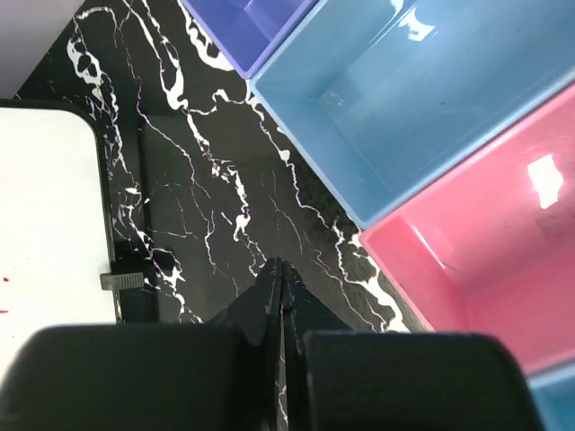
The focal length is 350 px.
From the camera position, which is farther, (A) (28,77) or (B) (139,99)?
(A) (28,77)

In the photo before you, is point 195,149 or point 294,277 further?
point 195,149

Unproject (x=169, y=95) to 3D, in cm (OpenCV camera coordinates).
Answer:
(-8.4, -8.6, 24.4)

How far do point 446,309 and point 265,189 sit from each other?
0.418 ft

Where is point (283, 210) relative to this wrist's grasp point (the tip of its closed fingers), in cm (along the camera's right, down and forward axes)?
(-0.2, -2.5, 7.8)

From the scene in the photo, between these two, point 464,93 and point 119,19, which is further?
point 119,19

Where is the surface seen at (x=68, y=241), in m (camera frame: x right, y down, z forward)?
(-0.160, 0.016, 0.253)

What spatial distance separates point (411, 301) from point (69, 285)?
0.25 metres

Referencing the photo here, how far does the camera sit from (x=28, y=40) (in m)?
0.27

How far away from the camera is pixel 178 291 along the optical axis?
0.28 m

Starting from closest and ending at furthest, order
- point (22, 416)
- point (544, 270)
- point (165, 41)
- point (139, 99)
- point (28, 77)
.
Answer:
point (22, 416), point (544, 270), point (165, 41), point (139, 99), point (28, 77)

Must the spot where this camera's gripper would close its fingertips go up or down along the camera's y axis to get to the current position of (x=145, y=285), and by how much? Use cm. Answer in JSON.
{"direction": "down", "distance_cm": 3.8}

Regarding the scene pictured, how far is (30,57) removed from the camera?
280 millimetres

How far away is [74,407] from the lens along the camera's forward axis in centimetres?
2.9

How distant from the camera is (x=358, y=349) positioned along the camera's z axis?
3.2 cm

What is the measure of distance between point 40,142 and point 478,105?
0.867 feet

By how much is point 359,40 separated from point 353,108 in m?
0.03

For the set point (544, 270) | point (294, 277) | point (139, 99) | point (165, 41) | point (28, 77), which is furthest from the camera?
point (28, 77)

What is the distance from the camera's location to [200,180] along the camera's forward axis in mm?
249

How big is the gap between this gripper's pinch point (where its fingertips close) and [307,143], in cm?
5.1

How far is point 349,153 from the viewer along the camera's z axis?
0.18 meters

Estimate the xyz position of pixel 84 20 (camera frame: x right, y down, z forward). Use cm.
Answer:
(-15.3, -14.9, 25.9)

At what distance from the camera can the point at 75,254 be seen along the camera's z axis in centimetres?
25.8

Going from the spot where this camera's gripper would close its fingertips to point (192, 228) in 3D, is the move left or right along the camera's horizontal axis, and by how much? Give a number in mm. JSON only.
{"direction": "left", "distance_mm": 70}

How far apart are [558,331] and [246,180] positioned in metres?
0.18

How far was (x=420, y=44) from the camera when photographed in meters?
0.17

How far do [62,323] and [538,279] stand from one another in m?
0.31
